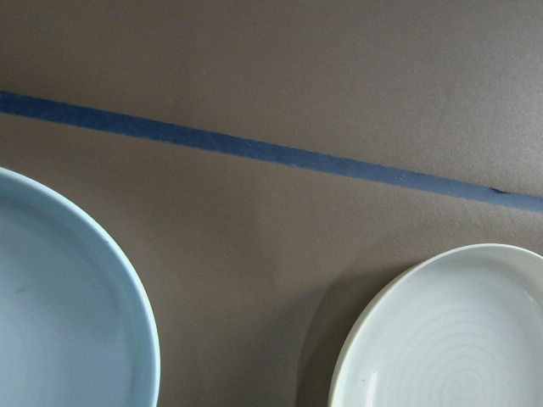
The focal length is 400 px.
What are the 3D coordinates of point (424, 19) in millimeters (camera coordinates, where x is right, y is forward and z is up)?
(87, 225, 108)

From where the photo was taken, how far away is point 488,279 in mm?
220

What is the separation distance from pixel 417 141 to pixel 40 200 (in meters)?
0.190

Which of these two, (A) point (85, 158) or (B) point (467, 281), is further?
(B) point (467, 281)

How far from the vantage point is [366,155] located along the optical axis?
216mm

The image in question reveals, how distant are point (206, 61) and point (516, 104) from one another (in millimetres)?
185

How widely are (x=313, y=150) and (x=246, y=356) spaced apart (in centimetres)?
11.0

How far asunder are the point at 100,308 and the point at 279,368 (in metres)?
0.092

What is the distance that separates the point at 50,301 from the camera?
0.170 metres

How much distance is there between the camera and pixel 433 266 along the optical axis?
0.686 ft

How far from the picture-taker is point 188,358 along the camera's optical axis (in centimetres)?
19.2

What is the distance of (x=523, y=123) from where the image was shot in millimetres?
242

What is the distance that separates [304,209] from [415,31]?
0.120 m

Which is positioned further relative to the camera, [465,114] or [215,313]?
[465,114]

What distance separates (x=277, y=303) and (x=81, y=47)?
0.152 metres

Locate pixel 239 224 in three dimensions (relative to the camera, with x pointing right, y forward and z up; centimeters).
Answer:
(-1.5, 19.9, -0.7)

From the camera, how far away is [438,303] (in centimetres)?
21.6

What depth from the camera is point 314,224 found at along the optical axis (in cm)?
20.8

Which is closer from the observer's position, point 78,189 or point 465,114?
point 78,189

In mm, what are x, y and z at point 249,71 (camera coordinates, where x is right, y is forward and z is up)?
(-11, 200, 70)

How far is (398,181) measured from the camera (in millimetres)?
221
